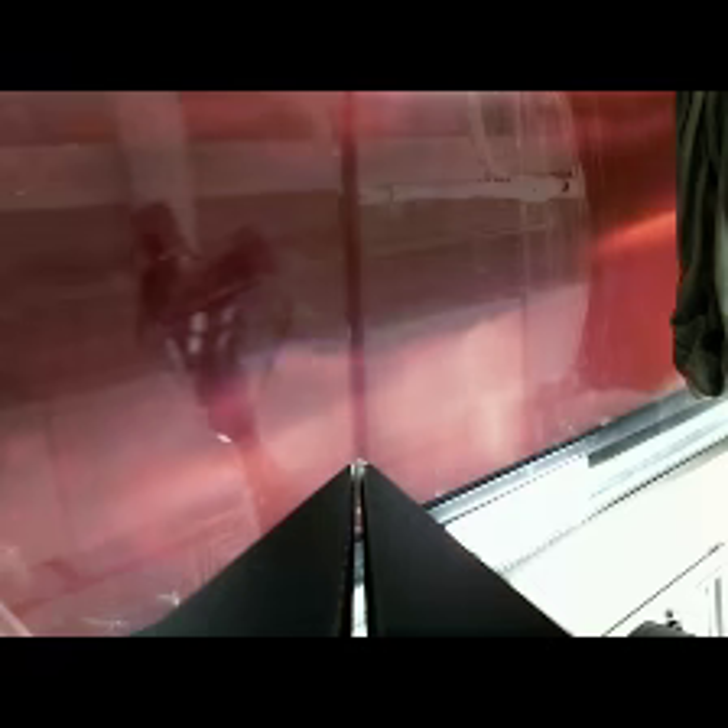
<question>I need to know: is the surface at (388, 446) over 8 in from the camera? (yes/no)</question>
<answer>Yes.</answer>
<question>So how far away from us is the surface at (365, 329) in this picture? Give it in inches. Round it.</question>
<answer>16</answer>
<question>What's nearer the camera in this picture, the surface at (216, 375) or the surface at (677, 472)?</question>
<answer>surface at (216, 375)</answer>
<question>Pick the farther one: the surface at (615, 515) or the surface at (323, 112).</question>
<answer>surface at (615, 515)</answer>
